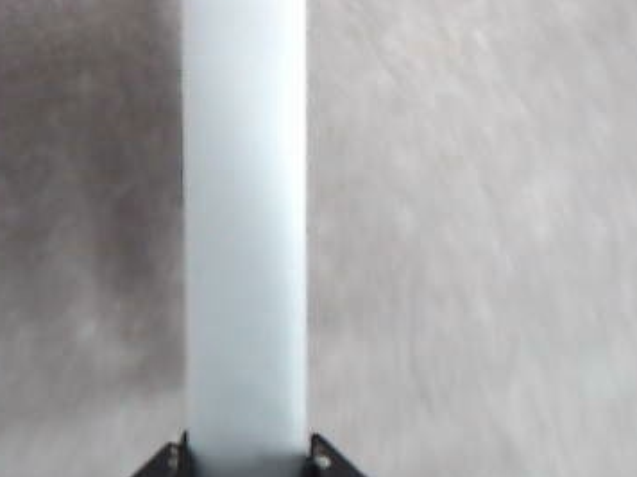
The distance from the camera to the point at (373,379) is 275 millimeters.
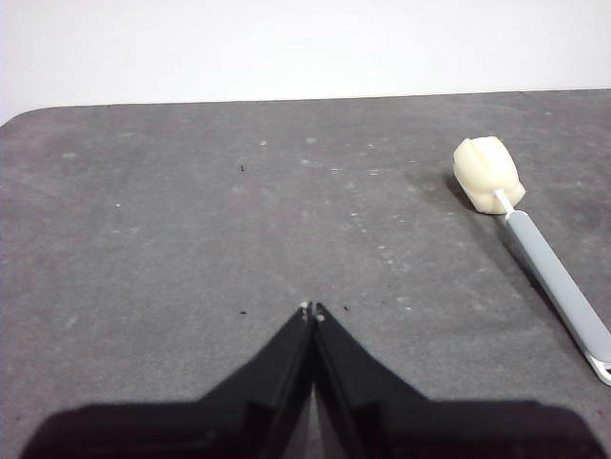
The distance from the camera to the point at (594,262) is 355 millimeters.
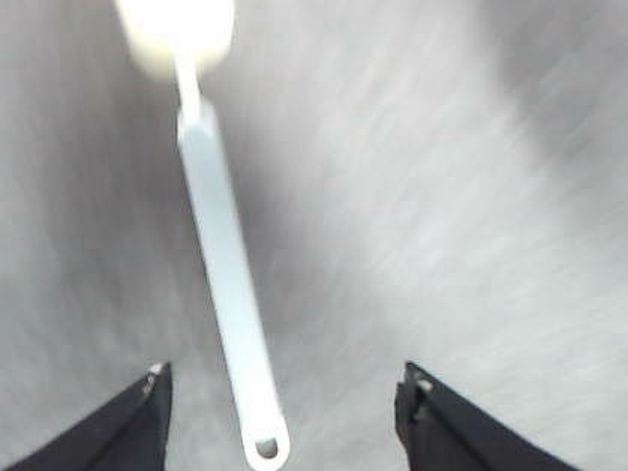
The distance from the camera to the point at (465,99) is 388 millimeters.
